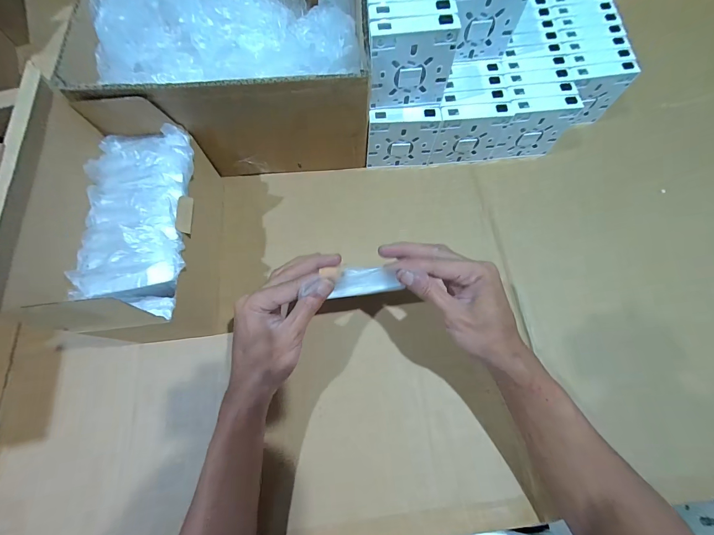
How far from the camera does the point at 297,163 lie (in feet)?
1.43

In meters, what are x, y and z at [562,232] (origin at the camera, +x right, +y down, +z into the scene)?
(0.270, -0.046, 0.424)

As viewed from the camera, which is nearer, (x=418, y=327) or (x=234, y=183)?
(x=418, y=327)

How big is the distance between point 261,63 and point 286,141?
8.6 cm

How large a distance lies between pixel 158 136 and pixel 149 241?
12.4 centimetres

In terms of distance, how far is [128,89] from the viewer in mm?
307

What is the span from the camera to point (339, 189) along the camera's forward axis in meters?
0.45

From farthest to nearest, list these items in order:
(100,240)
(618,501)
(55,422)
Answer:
(55,422) → (100,240) → (618,501)

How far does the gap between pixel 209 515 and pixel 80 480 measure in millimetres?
177

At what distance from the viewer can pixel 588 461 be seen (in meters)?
0.27

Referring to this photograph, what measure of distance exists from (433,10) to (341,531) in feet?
1.69

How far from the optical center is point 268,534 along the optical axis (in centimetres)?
30.9

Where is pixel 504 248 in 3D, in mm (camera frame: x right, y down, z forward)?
(192, -25, 421)

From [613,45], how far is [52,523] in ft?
2.73

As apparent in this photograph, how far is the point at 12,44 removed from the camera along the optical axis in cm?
49.4

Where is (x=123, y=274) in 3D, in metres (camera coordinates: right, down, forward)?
(-0.220, 0.006, 0.304)

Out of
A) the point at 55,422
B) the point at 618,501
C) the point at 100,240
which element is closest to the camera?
the point at 618,501

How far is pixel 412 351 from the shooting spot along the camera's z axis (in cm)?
38.6

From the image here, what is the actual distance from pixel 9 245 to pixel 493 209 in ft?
1.61

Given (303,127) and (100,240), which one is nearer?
(100,240)

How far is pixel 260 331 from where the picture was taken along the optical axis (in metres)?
0.28

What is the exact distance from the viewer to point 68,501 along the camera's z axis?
0.32 meters

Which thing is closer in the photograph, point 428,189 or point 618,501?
point 618,501
